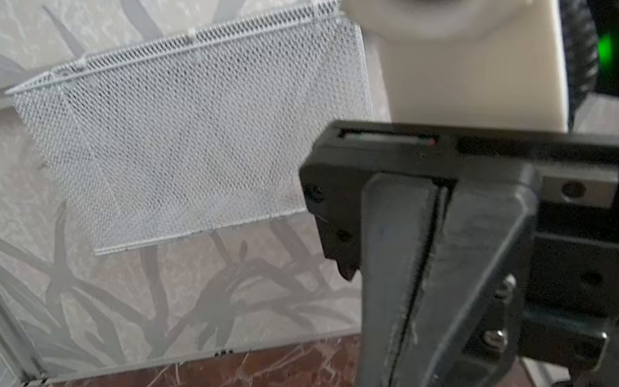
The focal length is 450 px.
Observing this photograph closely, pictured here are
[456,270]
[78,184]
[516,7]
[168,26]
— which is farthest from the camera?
[168,26]

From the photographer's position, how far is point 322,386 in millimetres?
530

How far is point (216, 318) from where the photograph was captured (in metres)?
0.704

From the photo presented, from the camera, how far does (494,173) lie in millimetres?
120

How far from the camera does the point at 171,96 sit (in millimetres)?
561

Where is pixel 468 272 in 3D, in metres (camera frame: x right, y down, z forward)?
(0.039, 0.018, 0.106)

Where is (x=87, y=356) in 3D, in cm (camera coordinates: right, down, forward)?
(-36.3, 25.3, 73.9)

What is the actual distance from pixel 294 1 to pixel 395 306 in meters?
0.489

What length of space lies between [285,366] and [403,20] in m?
0.545

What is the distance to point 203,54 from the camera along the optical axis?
53.4 cm

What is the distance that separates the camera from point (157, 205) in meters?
0.585

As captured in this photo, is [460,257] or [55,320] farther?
[55,320]

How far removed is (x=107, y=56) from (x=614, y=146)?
1.736ft

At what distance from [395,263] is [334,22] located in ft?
1.401

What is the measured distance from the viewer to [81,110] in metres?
0.561

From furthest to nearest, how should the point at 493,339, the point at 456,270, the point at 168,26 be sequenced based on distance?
the point at 168,26 → the point at 493,339 → the point at 456,270

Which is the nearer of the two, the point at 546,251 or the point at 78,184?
the point at 546,251

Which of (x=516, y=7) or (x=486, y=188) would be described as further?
(x=486, y=188)

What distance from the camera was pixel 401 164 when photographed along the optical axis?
132 millimetres

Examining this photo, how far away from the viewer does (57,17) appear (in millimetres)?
565

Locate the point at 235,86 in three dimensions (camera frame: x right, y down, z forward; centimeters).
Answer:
(-8.3, -11.1, 55.7)

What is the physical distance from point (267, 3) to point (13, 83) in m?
0.301
